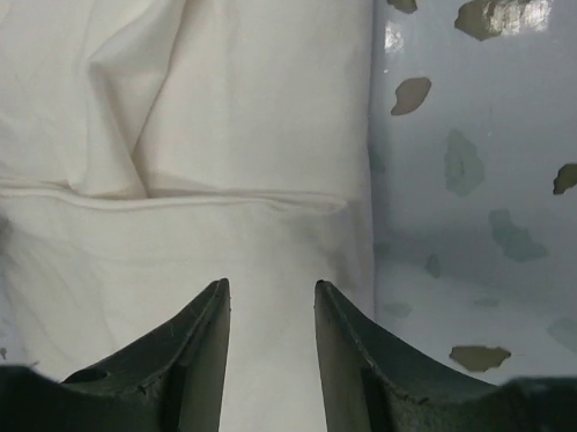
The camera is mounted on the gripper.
**Question:** I'd like the distance from the camera to the spot at pixel (x=394, y=259).
A. 0.158 meters B. 0.077 meters C. 0.110 meters
**Answer:** A.

**Question:** Find the depth of the spot at pixel (x=355, y=116).
A. 0.032 meters B. 0.145 meters C. 0.068 meters D. 0.015 meters
**Answer:** B.

**Question:** How far is the spot at pixel (x=197, y=172) away from the spot at pixel (x=355, y=116)?
A. 0.163 meters B. 0.075 meters C. 0.357 meters D. 0.034 meters
**Answer:** B.

**Question:** Is the spot at pixel (x=532, y=174) further back in the scene than the spot at pixel (x=161, y=66)?
A. Yes B. No
**Answer:** B.

**Question:** Estimate the distance from the camera to the spot at pixel (x=197, y=172).
A. 0.132 meters B. 0.064 meters C. 0.189 meters D. 0.092 meters
**Answer:** C.

